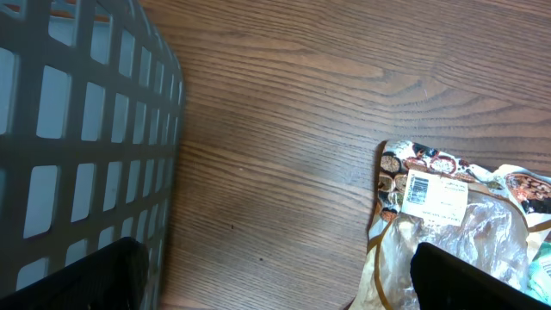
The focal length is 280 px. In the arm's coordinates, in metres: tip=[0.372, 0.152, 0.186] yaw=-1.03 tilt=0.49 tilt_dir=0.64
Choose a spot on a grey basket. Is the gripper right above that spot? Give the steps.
Grey basket: pixel (56, 55)
Spot straight below the gripper: (285, 194)
Error right in the picture ≈ -0.085 m
Error up in the picture ≈ 0.072 m
Picture right, in the arm's axes = (cos(yaw), sin(yaw)) = (cos(-1.03), sin(-1.03)) = (0.515, -0.857)
Picture up, in the arm's axes = (-sin(yaw), cos(yaw)) = (0.857, 0.515)
Move = error right * picture right + error up * picture up = -0.085 * (0.515, -0.857) + 0.072 * (0.857, 0.515) = (0.018, 0.110) m
Goal = tip + move = (0.372, 0.152) + (0.018, 0.110) = (0.390, 0.262) m
Length of the move = sqrt(0.018^2 + 0.110^2) = 0.111 m
Lined up (within 0.02 m)? 0.111 >= 0.02, so no
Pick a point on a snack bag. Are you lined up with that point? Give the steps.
Snack bag: pixel (460, 207)
Spot straight below the gripper: (285, 194)
Error right in the picture ≈ 0.154 m
Error up in the picture ≈ -0.005 m
Picture right, in the arm's axes = (cos(yaw), sin(yaw)) = (cos(-1.03), sin(-1.03)) = (0.515, -0.857)
Picture up, in the arm's axes = (-sin(yaw), cos(yaw)) = (0.857, 0.515)
Move = error right * picture right + error up * picture up = 0.154 * (0.515, -0.857) + (-0.005) * (0.857, 0.515) = (0.075, -0.135) m
Goal = tip + move = (0.372, 0.152) + (0.075, -0.135) = (0.447, 0.017) m
Length of the move = sqrt(0.075^2 + (-0.135)^2) = 0.154 m
Lined up (within 0.02 m)? 0.154 >= 0.02, so no
